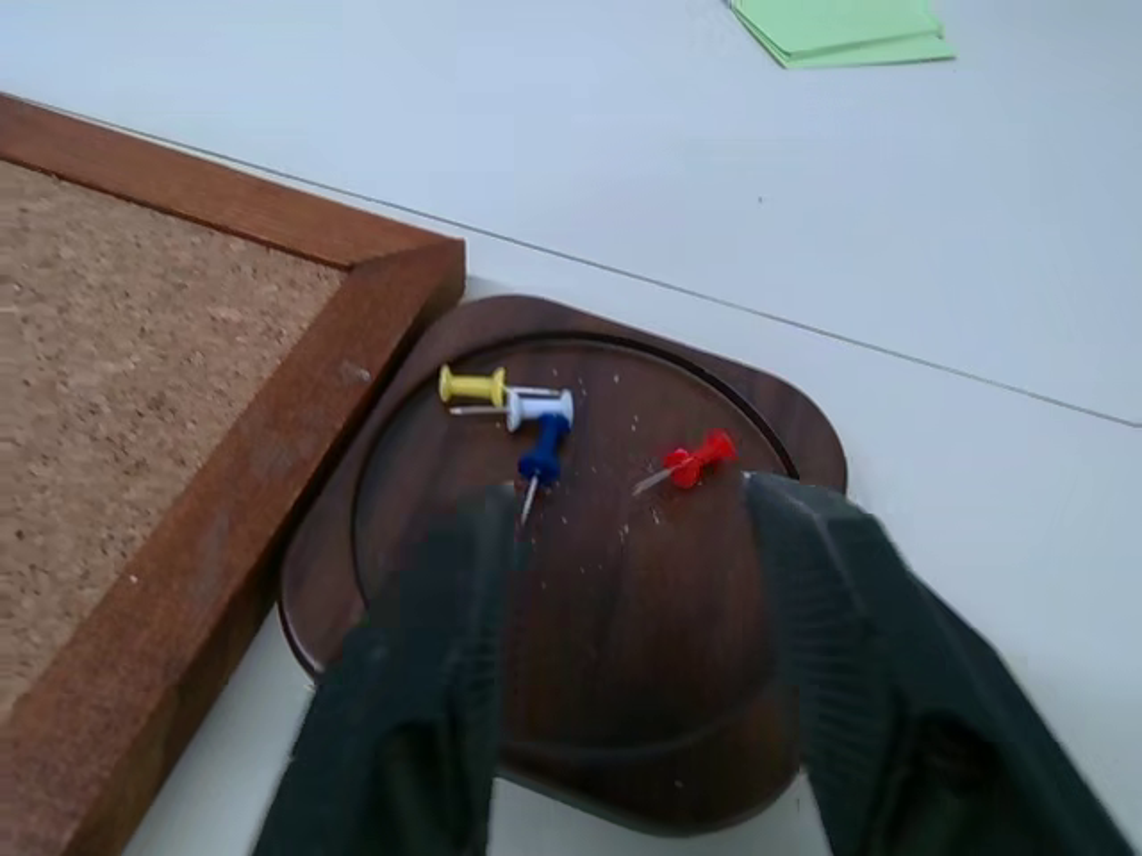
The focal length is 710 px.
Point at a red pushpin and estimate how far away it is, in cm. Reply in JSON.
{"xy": [684, 464], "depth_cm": 14.0}
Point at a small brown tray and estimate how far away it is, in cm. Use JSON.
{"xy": [648, 717], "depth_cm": 11.5}
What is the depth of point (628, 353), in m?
0.16
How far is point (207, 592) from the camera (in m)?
0.11
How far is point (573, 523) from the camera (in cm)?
13.4
